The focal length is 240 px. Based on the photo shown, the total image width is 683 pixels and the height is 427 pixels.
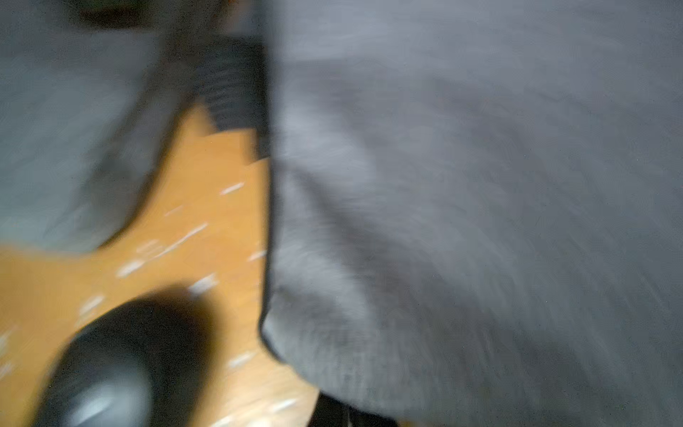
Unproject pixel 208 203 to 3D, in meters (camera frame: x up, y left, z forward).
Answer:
(0.005, 0.078, 0.140)

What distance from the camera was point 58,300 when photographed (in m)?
0.135

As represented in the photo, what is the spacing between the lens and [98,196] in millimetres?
133

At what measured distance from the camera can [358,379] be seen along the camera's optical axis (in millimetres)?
73

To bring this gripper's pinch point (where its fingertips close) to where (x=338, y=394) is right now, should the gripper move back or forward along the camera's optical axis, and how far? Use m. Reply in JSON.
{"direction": "back", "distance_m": 0.029}

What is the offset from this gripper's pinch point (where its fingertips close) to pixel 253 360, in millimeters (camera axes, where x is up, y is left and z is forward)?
(-12, 40, 14)

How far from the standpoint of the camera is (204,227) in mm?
136

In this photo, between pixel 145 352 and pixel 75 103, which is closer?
pixel 145 352

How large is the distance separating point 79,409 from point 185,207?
0.089 m

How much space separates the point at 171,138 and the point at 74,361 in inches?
4.79

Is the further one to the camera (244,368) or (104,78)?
(104,78)

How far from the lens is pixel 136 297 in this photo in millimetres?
128

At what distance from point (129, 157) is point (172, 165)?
22 mm

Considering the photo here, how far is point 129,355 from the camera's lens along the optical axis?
9.2 cm

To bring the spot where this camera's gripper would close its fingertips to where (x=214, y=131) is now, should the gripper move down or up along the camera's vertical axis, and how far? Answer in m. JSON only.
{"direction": "up", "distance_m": 0.100}

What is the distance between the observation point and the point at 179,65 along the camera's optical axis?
6.74 inches

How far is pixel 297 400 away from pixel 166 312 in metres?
0.071

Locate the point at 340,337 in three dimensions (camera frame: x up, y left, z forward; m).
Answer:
(-0.047, 0.000, 0.096)

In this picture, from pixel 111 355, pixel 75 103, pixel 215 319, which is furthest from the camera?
pixel 75 103

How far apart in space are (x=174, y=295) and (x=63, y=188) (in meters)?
0.076

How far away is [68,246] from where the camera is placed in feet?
0.422

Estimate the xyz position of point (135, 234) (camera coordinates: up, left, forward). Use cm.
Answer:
(-1.2, 12.1, 14.1)

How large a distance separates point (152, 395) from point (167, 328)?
0.075ft

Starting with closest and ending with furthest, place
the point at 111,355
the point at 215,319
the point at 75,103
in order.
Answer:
the point at 111,355 < the point at 215,319 < the point at 75,103

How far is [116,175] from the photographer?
0.139 m

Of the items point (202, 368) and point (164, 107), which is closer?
point (202, 368)

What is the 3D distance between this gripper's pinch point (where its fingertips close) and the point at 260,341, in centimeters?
4.0
